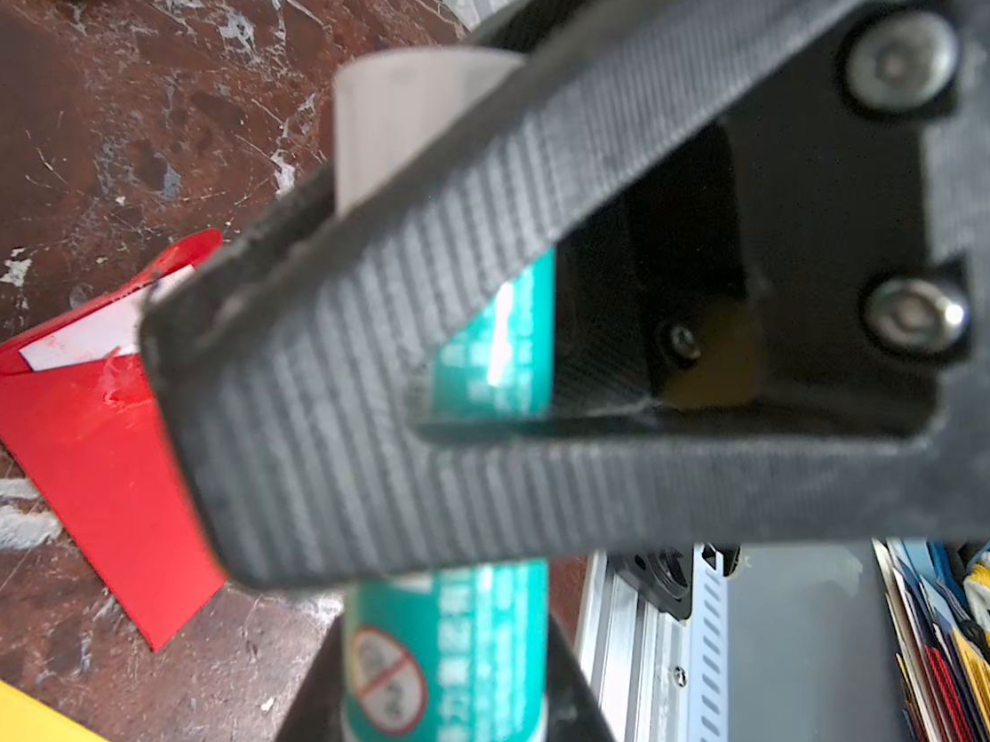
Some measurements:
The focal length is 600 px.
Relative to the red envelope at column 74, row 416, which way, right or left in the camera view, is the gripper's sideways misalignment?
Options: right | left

right

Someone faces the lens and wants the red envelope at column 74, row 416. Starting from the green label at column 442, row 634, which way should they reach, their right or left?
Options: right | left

right

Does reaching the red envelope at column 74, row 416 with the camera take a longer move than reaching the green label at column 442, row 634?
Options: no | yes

yes

